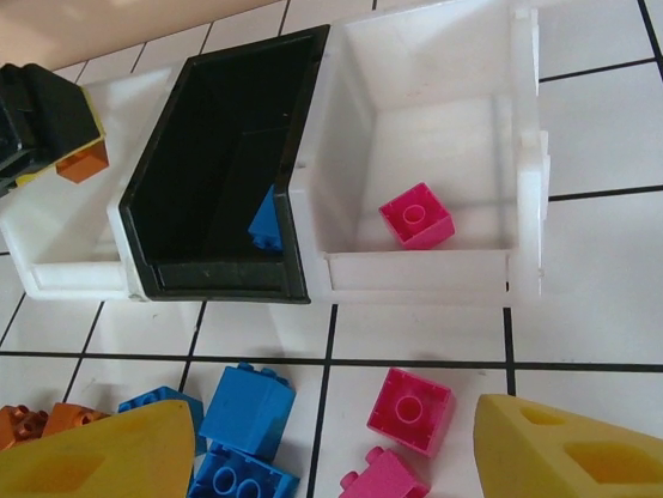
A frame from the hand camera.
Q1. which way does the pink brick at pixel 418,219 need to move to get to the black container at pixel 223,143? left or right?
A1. left

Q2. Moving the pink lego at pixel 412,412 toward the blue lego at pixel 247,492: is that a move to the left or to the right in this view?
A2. left

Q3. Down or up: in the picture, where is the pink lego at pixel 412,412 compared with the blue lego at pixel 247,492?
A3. up

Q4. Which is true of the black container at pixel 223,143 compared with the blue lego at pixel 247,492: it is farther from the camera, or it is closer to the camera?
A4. farther

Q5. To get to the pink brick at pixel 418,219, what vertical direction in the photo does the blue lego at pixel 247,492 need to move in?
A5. up

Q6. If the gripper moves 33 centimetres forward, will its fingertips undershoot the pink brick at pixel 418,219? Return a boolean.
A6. false

